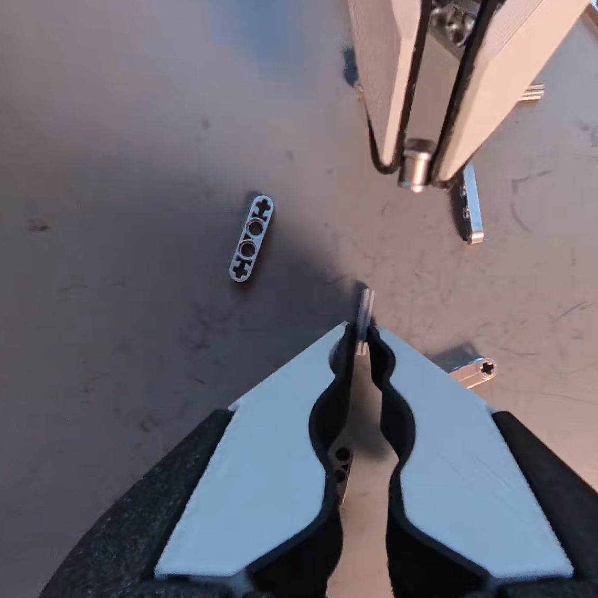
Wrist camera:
How far away does the thin grey axle at (365, 310) sit from the point where this was shot?
1: 0.091 metres 2: 0.251 metres 3: 0.151 metres
-> 3
Report the depth value at point (405, 326).
1: 0.326 metres 2: 0.152 metres 3: 1.484 metres 4: 0.695 metres
-> 2
Which of point (104, 168) or point (500, 432) is the shorter distance from the camera?
1: point (500, 432) 2: point (104, 168)
-> 1
depth of point (596, 433)
1: 0.093 metres 2: 0.138 metres
-> 2
Is point (50, 386) out past 0.068 metres from the camera?
1: Yes 2: No
-> 1
Tell me how far into the scene point (196, 29) sits, measured from the camera.
1: 0.093 metres 2: 0.048 metres 3: 0.177 metres
-> 3
